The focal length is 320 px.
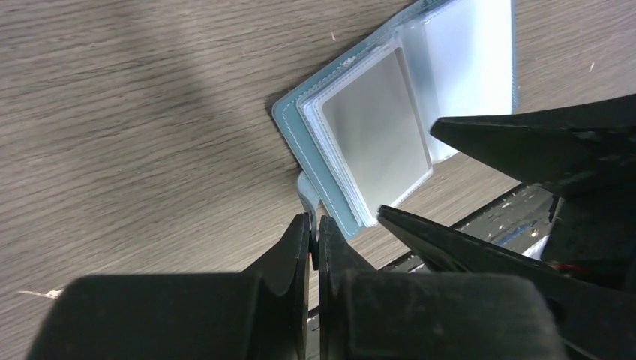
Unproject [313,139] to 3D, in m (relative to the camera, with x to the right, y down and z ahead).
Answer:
(-0.002, -0.020, 0.162)

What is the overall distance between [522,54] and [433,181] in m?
0.112

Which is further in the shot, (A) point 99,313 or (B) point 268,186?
(B) point 268,186

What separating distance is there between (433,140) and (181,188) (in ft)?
0.486

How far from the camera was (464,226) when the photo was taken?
298 mm

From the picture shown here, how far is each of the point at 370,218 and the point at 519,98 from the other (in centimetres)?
16.6

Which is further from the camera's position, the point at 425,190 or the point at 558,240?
the point at 425,190

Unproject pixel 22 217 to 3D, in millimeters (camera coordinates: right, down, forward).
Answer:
(-111, 14, 120)

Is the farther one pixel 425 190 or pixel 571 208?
pixel 425 190

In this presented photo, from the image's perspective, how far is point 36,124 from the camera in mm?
111

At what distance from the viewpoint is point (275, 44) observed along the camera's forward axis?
0.141 meters

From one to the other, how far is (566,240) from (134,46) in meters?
0.200

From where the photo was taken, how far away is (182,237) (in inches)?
6.18

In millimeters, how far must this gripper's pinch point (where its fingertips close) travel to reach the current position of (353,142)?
49

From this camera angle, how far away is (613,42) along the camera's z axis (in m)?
0.296

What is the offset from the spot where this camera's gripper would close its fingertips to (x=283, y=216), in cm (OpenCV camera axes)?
(-1.6, 0.2, 3.5)

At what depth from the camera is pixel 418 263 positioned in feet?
0.932

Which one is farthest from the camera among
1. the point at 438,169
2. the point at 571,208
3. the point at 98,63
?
the point at 438,169

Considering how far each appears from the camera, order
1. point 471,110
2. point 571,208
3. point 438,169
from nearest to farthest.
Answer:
point 571,208 → point 471,110 → point 438,169

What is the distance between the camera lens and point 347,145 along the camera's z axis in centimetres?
17.0

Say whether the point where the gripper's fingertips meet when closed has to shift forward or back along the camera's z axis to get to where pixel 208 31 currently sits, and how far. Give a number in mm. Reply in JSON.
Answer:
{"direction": "back", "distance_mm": 23}

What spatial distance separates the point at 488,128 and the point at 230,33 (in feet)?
0.408

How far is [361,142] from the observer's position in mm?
174

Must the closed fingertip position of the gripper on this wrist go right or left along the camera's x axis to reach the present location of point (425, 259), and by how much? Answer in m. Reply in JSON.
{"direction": "right", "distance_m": 0.054}

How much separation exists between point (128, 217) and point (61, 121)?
1.80 inches

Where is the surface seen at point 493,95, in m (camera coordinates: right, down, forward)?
(0.115, -0.056, 0.211)

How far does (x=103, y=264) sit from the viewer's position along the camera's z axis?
14.3cm
